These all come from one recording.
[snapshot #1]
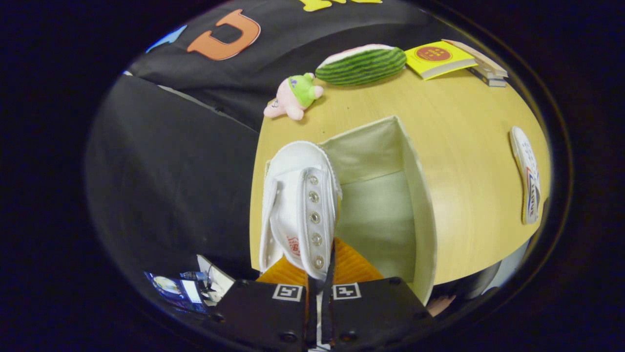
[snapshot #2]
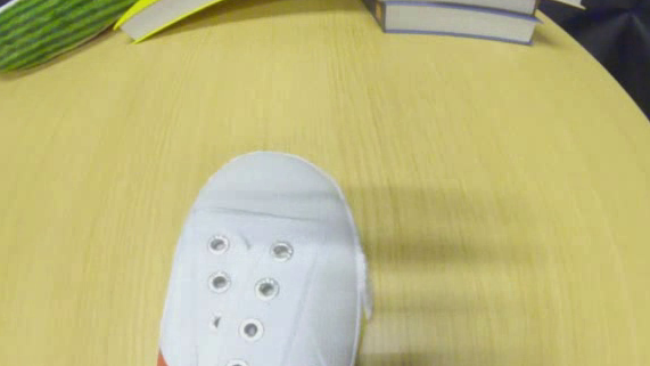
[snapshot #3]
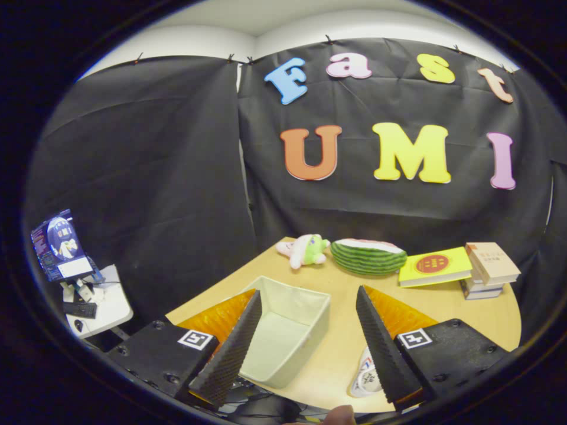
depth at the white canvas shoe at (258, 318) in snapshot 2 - 12.2 cm
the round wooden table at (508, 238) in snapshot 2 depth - 18.9 cm
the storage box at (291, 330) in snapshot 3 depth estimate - 42.0 cm
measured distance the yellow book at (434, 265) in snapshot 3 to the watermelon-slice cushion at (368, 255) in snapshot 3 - 26.8 cm
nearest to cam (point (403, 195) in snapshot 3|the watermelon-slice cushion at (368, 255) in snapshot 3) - The watermelon-slice cushion at (368, 255) in snapshot 3
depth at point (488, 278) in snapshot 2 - 17.4 cm
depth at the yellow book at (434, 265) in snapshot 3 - 48.8 cm
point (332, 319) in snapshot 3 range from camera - 44.9 cm
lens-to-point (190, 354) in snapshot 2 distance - 11.6 cm
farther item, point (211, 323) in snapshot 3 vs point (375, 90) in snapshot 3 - Point (375, 90) in snapshot 3
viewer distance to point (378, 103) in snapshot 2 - 25.9 cm
